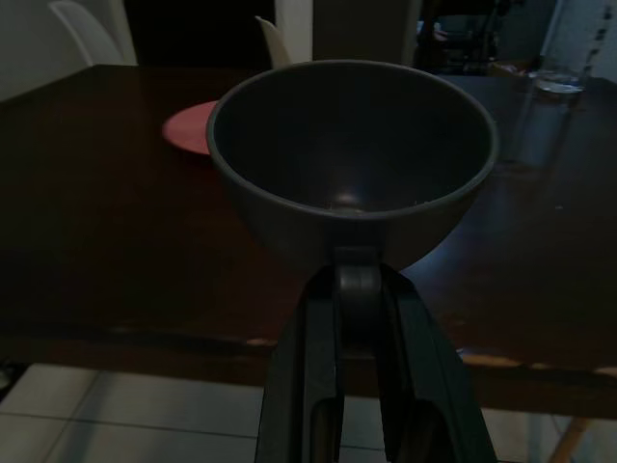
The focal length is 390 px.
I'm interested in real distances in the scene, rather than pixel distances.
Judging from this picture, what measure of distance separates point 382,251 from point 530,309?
0.17 metres

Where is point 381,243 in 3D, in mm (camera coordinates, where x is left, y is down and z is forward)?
(-19, 5, 104)

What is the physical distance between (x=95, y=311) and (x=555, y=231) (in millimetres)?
329

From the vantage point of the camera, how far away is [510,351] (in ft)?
0.68

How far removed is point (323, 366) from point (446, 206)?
0.05m

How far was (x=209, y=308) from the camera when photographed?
9.28 inches

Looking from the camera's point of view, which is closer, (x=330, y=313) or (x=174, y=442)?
(x=330, y=313)

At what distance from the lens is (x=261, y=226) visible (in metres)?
0.11

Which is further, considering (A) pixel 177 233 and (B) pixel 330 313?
(A) pixel 177 233

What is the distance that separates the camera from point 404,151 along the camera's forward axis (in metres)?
0.16

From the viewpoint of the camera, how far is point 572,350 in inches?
8.12

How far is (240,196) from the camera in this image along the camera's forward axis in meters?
0.11

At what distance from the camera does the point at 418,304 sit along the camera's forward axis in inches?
3.35

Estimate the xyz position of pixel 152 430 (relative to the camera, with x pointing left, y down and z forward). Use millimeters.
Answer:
(346, 454, 860)

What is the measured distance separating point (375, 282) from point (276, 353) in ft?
0.10

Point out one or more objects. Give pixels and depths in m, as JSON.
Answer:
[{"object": "bowl", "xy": [352, 159], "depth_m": 0.172}]

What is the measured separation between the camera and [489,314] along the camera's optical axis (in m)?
0.23
